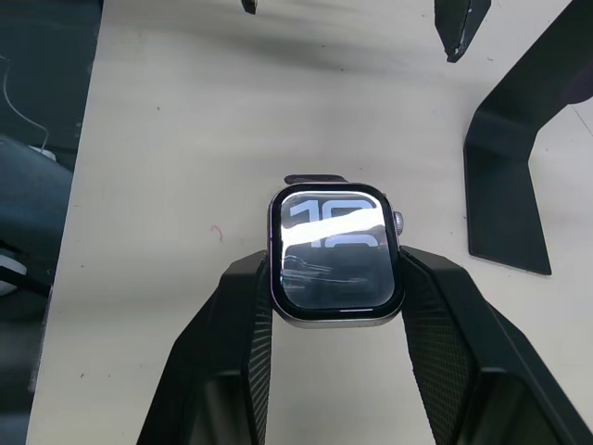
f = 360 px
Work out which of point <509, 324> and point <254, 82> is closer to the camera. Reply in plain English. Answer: Point <509, 324> is closer.
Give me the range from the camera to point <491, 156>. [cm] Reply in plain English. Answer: I'd estimate 25.6 cm.
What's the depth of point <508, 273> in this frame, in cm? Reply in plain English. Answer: Estimated at 21.1 cm.
